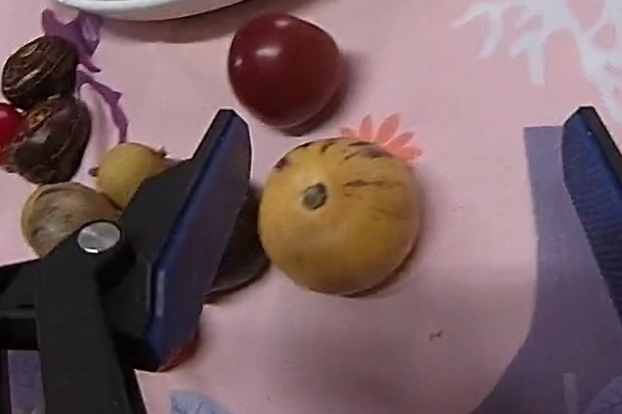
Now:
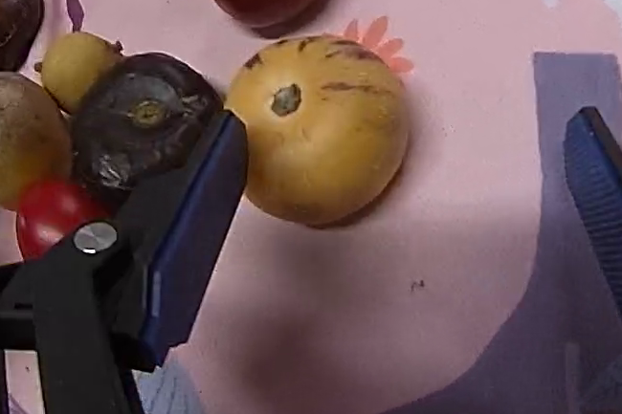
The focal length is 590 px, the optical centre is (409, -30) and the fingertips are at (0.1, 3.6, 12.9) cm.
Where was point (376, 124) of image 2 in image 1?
[391, 212]
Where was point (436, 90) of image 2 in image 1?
[442, 171]
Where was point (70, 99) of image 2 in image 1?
[124, 201]
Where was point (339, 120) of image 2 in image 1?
[360, 211]
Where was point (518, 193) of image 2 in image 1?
[517, 251]
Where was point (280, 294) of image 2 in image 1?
[321, 352]
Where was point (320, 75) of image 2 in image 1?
[341, 174]
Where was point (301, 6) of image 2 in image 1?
[320, 107]
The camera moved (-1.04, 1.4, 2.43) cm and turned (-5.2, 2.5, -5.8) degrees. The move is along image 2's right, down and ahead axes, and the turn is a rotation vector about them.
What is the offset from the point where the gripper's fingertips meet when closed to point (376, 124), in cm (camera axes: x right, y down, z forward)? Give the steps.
Match in image 1: (391, 212)
Lens distortion: too large to triangulate
Depth ≈ 12.4 cm
Right of the camera = (x - centre x) × depth / focal length = (376 - 409) × 12.4 / 590 = -0.7 cm
Down from the camera = (y - centre y) × depth / focal length = (124 - (-30)) × 12.4 / 590 = 3.2 cm
From the fingertips = (right, down, depth) - fingertips = (-0.7, 3.2, 12.4) - (0.1, 3.6, 12.9) = (-0.8, -0.4, -0.5) cm
Between the fingers? yes
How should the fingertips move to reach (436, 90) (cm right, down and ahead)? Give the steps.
Match in image 1: (442, 171)
Lens distortion: small
With the camera's turn undone = (442, 171) rotated by (5.2, -2.5, 5.8) degrees = (398, 114)
Parallax in x = 398 - 436 = -38 px
Pixels from centre = 398 - 409 = -11 px
Depth = (focal length × move right - pixels from centre × move ahead) / parallax = (590 × (-1.04) - (-11) × 2.43) / (-38) = (-613.6 - (-26.73)) / (-38) = -586.87 / (-38) = 15.4 cm
Right of the camera = (x - centre x) × depth / focal length = (436 - 409) × 15.4 / 590 = 0.7 cm
Down from the camera = (y - centre y) × depth / focal length = (90 - (-30)) × 15.4 / 590 = 3.1 cm
From the fingertips = (right, down, depth) - fingertips = (0.7, 3.1, 15.4) - (0.1, 3.6, 12.9) = (0.6, -0.5, 2.5) cm
Between the fingers? no
